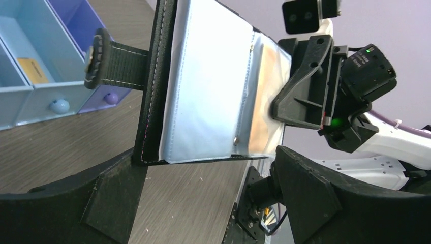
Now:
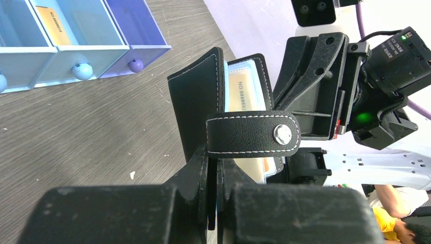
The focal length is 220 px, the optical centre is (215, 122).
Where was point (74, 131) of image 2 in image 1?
[55, 161]
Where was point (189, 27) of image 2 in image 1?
hidden
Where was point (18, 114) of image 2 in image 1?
[0, 150]
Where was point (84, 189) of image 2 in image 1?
on the gripper
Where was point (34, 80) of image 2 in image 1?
[15, 118]
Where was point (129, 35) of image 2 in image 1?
hidden
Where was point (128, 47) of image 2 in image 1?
hidden
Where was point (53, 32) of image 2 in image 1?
[33, 77]
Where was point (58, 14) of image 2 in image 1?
[38, 62]
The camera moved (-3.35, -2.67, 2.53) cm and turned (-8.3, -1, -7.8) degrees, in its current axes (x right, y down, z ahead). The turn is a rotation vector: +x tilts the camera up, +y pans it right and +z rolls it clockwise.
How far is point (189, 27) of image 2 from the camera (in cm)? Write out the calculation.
Match in image 1: hidden, so can't triangulate
Depth by eye ~ 52.2 cm
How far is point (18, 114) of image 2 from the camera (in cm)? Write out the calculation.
Match in image 1: (0, 150)
Lens distortion: small
Corrected for the turn = (0, 150) rotated by (8.3, 1, 7.8) degrees = (7, 89)
Shift in y = 89 - 114 = -25 px
Pixels from centre = 89 - 122 = -33 px
Depth = (focal length * move down - pixels from centre * move ahead) / shift = (220 * (-2.67) - (-33) * 2.53) / (-25) = (-587.4 - (-83.49)) / (-25) = -503.91 / (-25) = 20.2 cm
